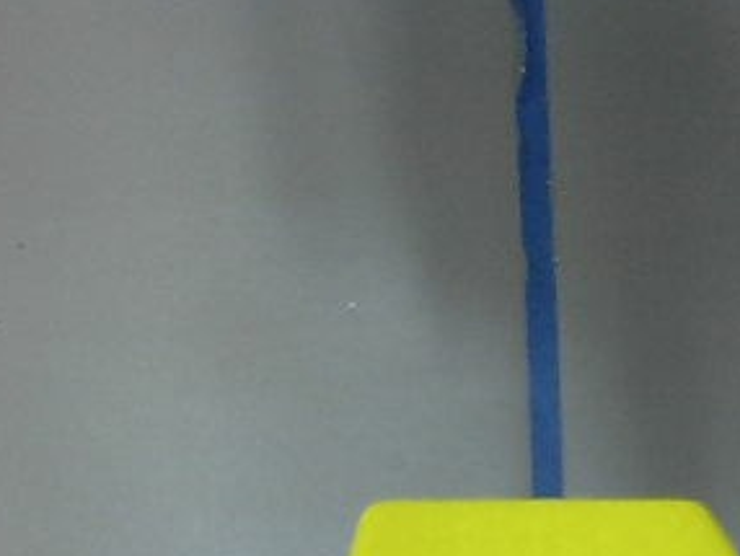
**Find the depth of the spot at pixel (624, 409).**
0.379 metres.

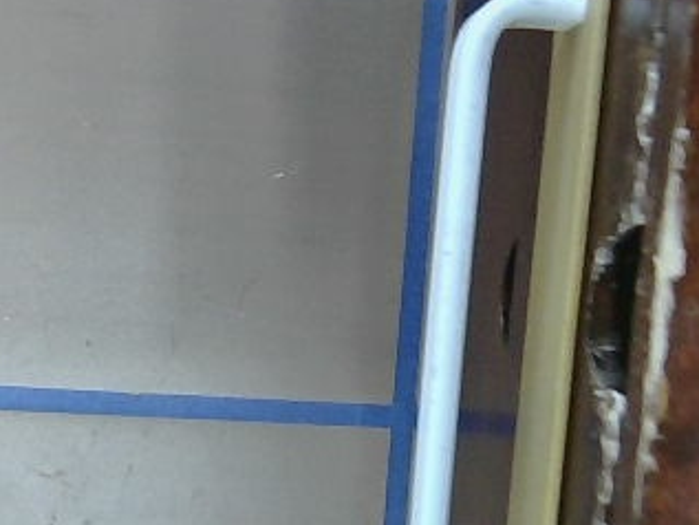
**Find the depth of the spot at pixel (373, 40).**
0.427 metres.

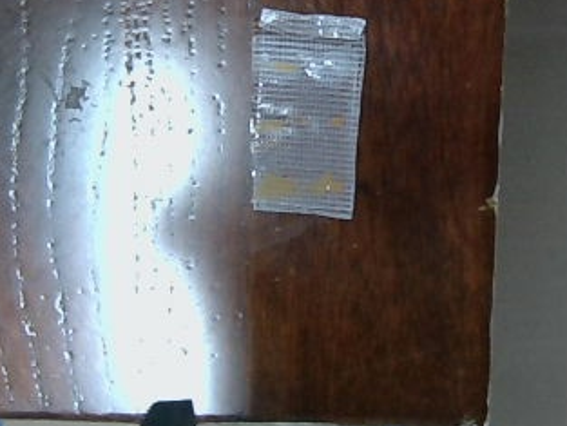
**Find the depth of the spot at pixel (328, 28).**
0.243 metres.

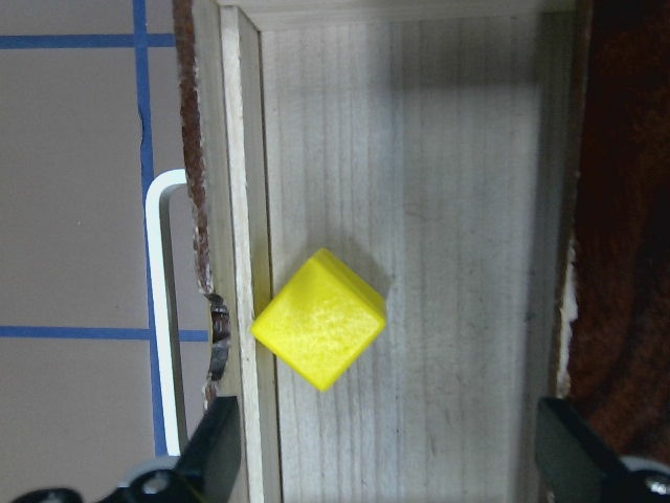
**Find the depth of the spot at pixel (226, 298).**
0.229 metres.

